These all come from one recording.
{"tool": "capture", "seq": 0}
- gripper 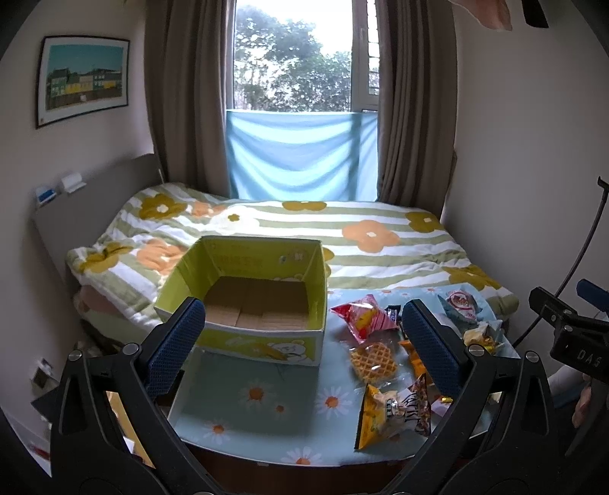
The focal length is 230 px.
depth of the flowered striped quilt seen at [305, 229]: 126 cm
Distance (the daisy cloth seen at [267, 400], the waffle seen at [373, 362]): 21 cm
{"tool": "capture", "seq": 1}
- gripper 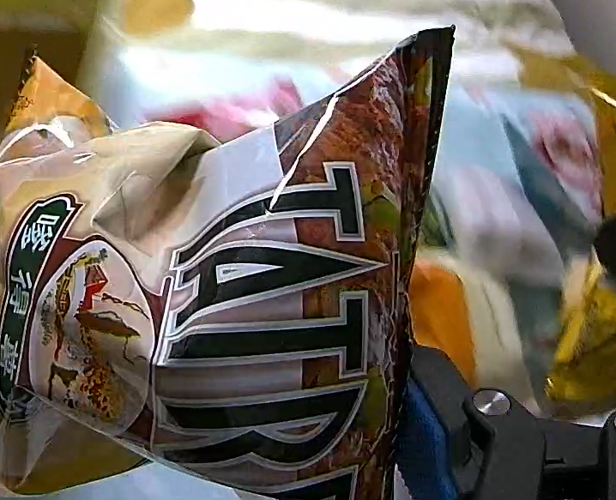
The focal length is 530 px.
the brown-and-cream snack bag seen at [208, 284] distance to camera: 8 cm
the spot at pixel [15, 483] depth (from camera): 9 cm
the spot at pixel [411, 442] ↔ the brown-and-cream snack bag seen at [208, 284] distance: 5 cm
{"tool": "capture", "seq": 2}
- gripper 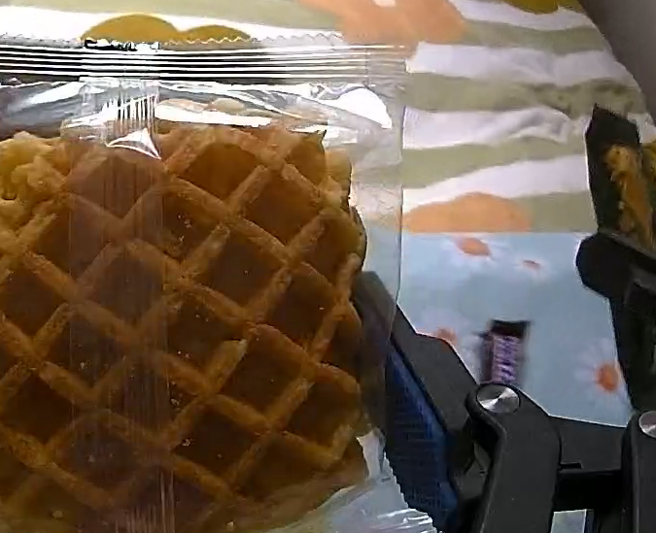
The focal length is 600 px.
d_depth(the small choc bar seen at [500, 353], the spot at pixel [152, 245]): 33 cm
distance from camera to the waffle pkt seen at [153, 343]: 9 cm
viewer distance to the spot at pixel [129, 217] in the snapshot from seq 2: 9 cm
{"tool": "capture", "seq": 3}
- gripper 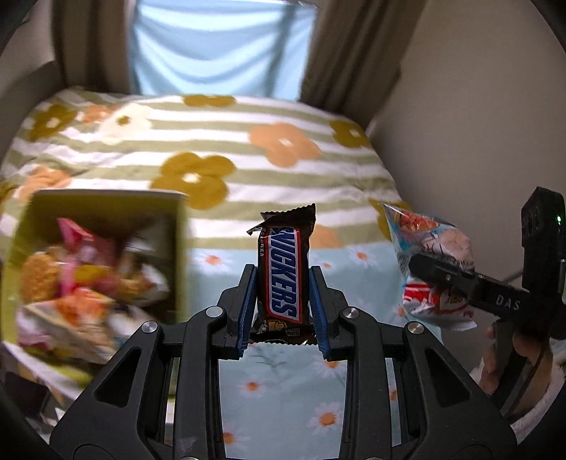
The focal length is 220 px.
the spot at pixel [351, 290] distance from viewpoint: 36 cm
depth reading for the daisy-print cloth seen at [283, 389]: 23 cm
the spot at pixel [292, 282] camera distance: 11 cm
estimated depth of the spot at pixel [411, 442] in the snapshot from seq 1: 9 cm
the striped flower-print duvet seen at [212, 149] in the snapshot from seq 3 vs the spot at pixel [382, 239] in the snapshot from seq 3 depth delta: 15 cm
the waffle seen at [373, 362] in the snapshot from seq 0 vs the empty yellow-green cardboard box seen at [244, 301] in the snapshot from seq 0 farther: The empty yellow-green cardboard box
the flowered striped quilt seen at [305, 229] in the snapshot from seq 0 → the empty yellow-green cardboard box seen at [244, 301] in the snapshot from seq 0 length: 76 cm
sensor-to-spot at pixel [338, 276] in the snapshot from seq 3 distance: 38 cm
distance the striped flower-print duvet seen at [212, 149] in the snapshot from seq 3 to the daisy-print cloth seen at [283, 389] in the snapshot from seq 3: 80 cm
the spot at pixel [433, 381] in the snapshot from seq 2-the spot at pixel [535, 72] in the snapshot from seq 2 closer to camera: The spot at pixel [433, 381] in the snapshot from seq 2
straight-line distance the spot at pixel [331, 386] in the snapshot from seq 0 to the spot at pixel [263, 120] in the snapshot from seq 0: 159 cm
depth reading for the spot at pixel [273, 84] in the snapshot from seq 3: 115 cm
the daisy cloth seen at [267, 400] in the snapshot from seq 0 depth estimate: 34 cm
